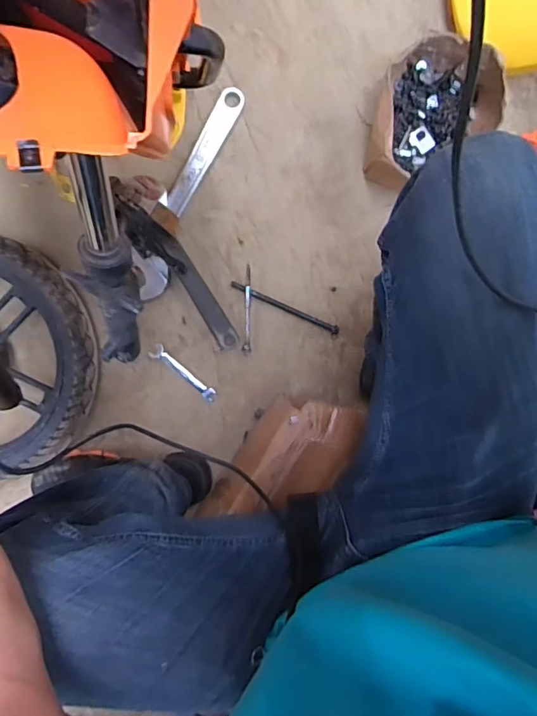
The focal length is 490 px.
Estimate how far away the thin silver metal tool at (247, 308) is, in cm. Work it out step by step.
Edge pixels: (247, 264), (246, 353)
Physical span across the view ≈ 14.4 cm
Apparent span = sqrt((247 - 246)^2 + (353 - 264)^2) = 89 px
Distance from the camera = focal length * physical span / apparent span = 490 * 14.4 / 89 = 79.3 cm
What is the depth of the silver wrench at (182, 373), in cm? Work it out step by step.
Edge pixels: (155, 350), (214, 400)
Physical span across the view ≈ 12.7 cm
Apparent span = sqrt((214 - 155)^2 + (400 - 350)^2) = 77 px
Distance from the camera = focal length * physical span / apparent span = 490 * 12.7 / 77 = 80.8 cm
